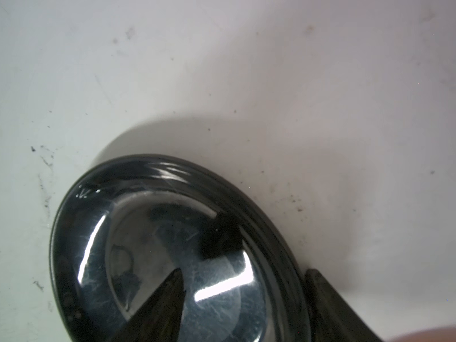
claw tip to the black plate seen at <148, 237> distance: 5.5 centimeters
